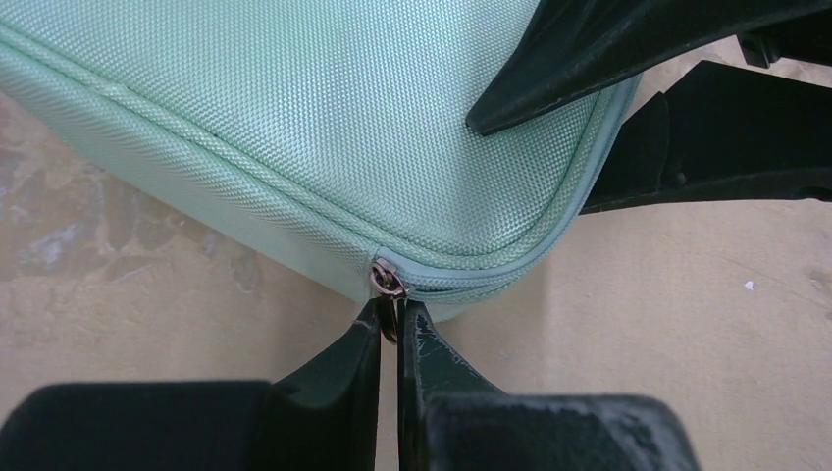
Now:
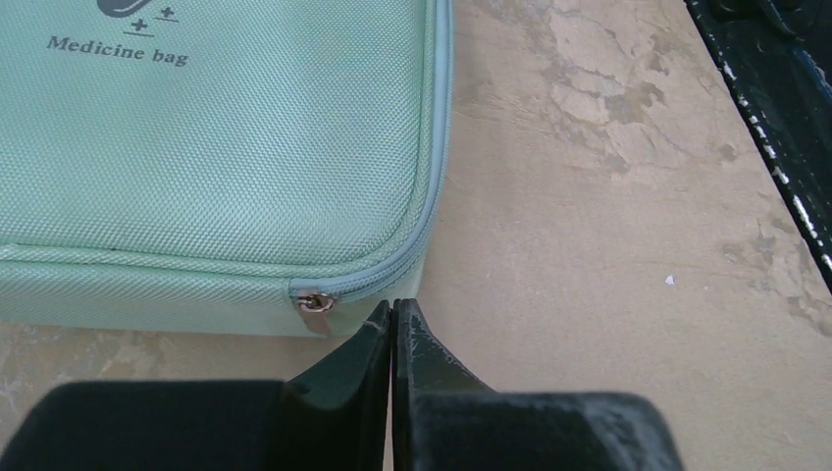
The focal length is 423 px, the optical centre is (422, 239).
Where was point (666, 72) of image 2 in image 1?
hidden
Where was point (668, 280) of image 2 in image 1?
[748, 284]
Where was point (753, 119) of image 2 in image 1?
out of view
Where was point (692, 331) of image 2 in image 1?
[757, 339]
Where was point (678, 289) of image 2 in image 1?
[755, 296]
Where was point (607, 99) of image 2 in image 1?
hidden
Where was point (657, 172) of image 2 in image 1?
hidden
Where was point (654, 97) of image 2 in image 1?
hidden
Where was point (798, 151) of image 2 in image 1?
out of view
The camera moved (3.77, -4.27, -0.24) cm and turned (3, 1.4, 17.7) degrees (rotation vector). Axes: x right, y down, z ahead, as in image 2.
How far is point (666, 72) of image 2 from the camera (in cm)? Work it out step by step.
In image 1: hidden, so can't triangulate
Depth: about 30.5 cm
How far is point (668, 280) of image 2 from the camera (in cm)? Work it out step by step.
In image 1: (748, 284)
Lens distortion: small
With the camera's turn undone = (748, 284) rotated by (-3, -1.4, -17.7) degrees = (734, 207)
Disparity in y = 207 - 280 = -73 px
Pixels from centre = 207 - 239 = -32 px
Depth = (focal length * move down - pixels from centre * move ahead) / disparity = (423 * (-4.27) - (-32) * (-0.24)) / (-73) = (-1806.21 - 7.68) / (-73) = -1813.89 / (-73) = 24.8 cm
